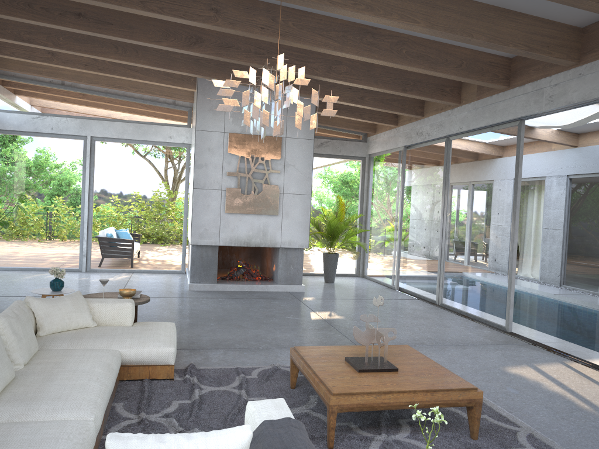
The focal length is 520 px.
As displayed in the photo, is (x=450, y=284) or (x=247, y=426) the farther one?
(x=450, y=284)

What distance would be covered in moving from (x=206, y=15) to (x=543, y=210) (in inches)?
379

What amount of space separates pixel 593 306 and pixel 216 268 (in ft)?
22.2

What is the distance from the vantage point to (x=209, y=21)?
5.71m

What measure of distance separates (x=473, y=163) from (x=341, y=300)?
295 centimetres

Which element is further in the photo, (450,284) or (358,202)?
(358,202)

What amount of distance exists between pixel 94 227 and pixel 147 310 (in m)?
4.07

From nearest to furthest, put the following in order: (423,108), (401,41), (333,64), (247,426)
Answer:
(247,426)
(401,41)
(333,64)
(423,108)

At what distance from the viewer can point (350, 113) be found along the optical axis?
31.9ft

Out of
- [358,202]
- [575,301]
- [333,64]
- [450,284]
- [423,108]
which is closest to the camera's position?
[333,64]

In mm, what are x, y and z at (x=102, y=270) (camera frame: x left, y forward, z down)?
(3930, 10358, 929)

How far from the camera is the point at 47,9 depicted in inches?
252

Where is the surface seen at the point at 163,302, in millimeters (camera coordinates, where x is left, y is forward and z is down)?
(1979, 7550, 1137)

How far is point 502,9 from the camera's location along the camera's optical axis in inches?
206

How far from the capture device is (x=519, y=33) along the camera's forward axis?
5.29m

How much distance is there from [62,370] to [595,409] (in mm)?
3987

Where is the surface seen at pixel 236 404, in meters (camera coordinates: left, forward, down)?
(0.46, 3.76, 1.31)

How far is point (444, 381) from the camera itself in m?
3.49

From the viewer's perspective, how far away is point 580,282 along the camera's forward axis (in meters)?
11.0

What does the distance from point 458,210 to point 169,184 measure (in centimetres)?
578

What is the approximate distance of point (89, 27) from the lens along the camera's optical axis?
256 inches

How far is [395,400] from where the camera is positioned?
324 cm

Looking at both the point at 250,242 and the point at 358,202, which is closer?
the point at 250,242
